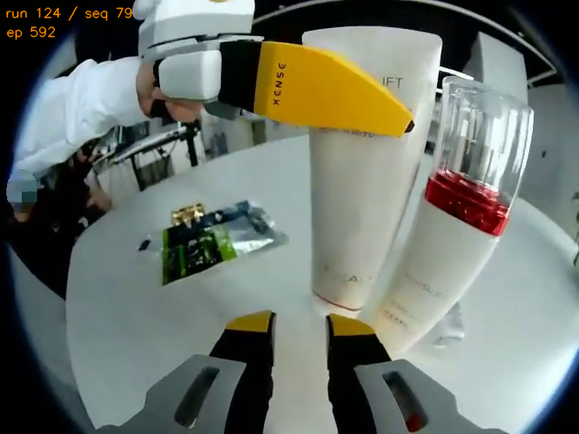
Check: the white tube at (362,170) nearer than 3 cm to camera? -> no
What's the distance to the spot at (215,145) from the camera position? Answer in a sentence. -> It's roughly 334.2 cm from the lens.
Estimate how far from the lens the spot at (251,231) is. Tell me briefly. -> Approximately 23.8 cm.
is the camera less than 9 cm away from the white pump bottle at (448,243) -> yes
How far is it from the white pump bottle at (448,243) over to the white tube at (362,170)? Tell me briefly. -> ~4.4 cm
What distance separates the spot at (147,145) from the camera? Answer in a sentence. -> The spot at (147,145) sits about 40.5 cm away.
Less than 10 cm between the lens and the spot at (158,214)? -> no
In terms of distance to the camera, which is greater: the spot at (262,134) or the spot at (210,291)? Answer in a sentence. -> The spot at (262,134) lies farther out.
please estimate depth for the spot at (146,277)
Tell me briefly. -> 16.8 cm, roughly.
